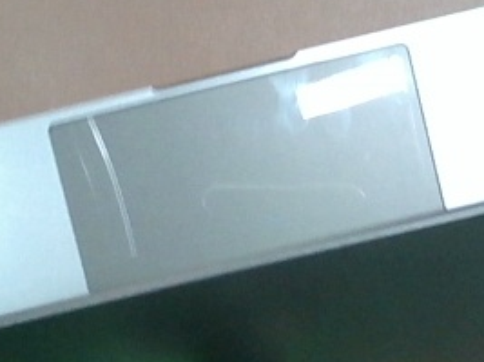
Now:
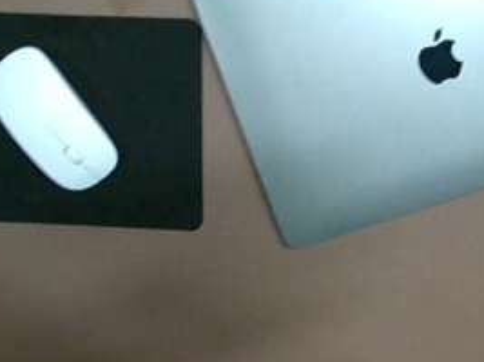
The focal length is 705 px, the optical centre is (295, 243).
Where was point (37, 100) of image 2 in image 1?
out of view
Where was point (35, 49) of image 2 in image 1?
out of view
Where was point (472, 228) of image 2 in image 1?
out of view
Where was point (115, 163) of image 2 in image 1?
out of view
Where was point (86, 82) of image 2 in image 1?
out of view
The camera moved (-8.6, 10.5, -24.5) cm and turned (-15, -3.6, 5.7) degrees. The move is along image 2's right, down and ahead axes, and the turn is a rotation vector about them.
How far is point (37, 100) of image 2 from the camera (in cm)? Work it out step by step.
Same point in image 1: out of view, so can't triangulate
Estimated depth ≈ 51.5 cm
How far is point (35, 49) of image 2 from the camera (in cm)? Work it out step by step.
Same point in image 1: out of view, so can't triangulate
Estimated depth ≈ 51.3 cm
